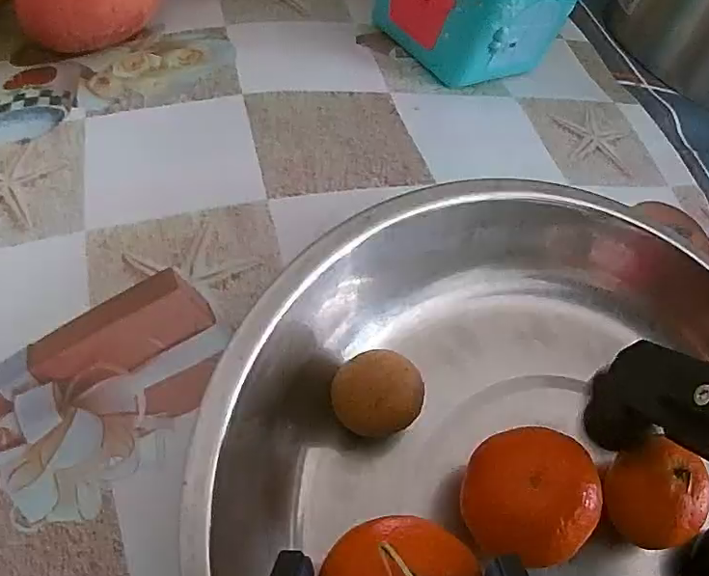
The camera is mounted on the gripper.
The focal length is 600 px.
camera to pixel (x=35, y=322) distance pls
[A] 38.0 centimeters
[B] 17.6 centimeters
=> [B]
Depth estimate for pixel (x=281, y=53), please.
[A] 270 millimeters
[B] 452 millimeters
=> [A]
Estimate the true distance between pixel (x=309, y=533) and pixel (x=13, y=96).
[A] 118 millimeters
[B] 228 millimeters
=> [B]
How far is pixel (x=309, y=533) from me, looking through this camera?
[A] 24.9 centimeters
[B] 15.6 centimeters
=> [B]
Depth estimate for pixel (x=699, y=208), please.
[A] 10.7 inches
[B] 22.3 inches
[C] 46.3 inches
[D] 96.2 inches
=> [A]
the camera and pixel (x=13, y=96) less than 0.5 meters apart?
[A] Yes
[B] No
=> [A]
